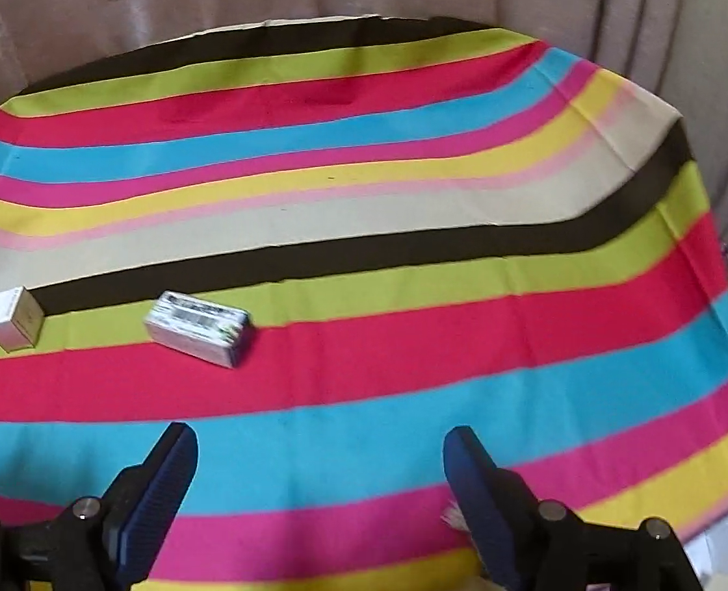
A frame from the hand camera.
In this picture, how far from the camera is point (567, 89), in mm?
Around 397 millimeters
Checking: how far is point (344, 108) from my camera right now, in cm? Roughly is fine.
Around 50 centimeters
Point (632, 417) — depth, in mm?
Around 235 millimeters
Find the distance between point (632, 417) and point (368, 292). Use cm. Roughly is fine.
Around 22 centimeters
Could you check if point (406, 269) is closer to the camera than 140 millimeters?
No
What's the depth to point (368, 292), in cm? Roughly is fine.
Around 30 centimeters
